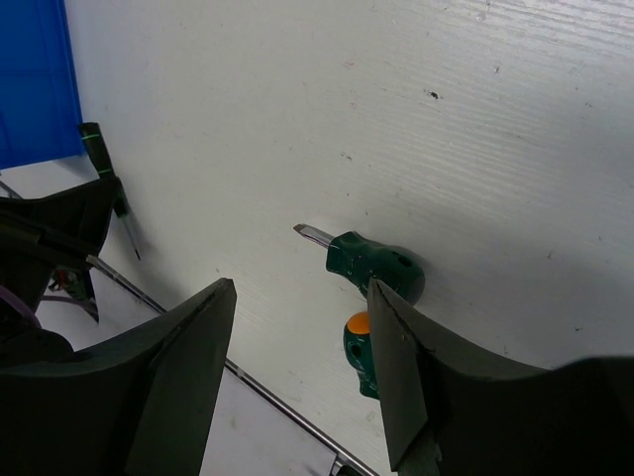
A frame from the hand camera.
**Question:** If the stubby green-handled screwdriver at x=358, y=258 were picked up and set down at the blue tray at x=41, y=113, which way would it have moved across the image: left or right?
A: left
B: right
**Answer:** A

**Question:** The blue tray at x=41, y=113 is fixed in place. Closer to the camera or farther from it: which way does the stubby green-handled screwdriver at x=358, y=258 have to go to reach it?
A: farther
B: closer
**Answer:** A

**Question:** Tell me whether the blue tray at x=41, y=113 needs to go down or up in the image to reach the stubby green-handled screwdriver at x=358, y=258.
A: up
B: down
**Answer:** B

